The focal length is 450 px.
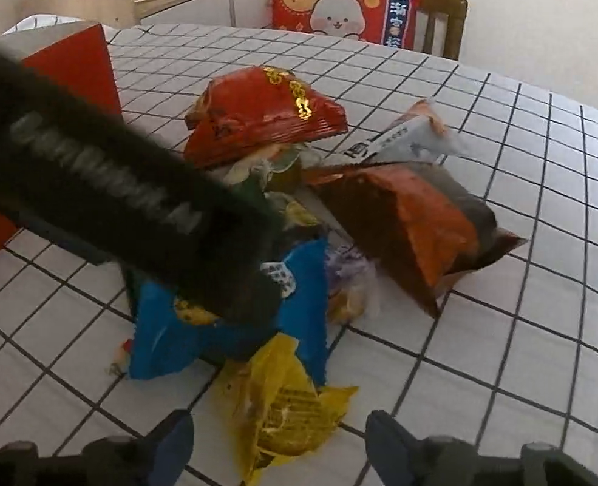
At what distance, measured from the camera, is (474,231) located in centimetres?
18.8

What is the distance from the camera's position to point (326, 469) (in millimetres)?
156

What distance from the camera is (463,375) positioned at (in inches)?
7.35

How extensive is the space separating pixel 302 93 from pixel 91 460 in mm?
257

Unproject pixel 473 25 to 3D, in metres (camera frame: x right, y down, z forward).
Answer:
(0.424, -0.551, 0.965)

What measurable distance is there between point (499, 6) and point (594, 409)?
104.3 cm

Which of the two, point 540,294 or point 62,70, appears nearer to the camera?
point 540,294

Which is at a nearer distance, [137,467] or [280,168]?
[137,467]

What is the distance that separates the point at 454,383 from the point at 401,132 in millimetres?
149

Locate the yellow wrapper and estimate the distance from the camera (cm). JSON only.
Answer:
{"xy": [286, 411], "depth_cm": 13.0}

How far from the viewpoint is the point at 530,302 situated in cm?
21.8

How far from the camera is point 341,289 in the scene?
210 mm

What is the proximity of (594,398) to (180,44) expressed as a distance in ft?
1.991

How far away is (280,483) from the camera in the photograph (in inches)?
6.00

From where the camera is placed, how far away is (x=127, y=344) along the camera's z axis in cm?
18.9

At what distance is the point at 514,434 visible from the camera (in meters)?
0.164

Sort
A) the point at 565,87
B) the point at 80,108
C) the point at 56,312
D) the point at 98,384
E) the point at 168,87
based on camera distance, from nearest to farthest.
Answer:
the point at 80,108, the point at 98,384, the point at 56,312, the point at 168,87, the point at 565,87

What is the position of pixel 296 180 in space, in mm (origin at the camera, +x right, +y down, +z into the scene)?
(-1, -37, 264)
